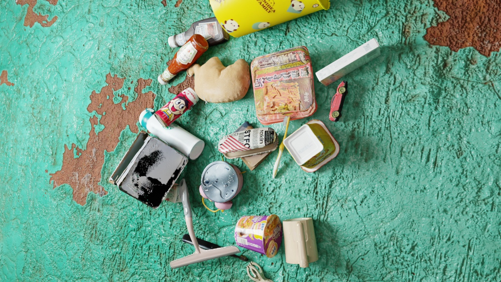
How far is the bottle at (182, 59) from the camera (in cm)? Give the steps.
Edges: (204, 37), (159, 82)
True size: about 19.2 cm
Size in pixels = sqrt((204 - 159)^2 + (82 - 37)^2) = 64 px
Focal length: about 360 px
Depth = focal length * true size / size in pixels = 360 * 19.2 / 64 = 108.0 cm
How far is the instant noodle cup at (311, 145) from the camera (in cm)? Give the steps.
Edges: (293, 159), (330, 132)
True size: about 11.3 cm
Size in pixels = sqrt((330 - 293)^2 + (159 - 132)^2) = 46 px
Depth = focal length * true size / size in pixels = 360 * 11.3 / 46 = 88.4 cm
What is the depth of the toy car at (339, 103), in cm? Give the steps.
Edges: (343, 80), (332, 121)
True size: about 10.6 cm
Size in pixels = sqrt((343 - 332)^2 + (121 - 80)^2) = 42 px
Depth = focal length * true size / size in pixels = 360 * 10.6 / 42 = 90.9 cm
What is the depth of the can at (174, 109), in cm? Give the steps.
Edges: (158, 121), (195, 92)
True size: about 13.7 cm
Size in pixels = sqrt((195 - 158)^2 + (121 - 92)^2) = 47 px
Depth = focal length * true size / size in pixels = 360 * 13.7 / 47 = 104.9 cm
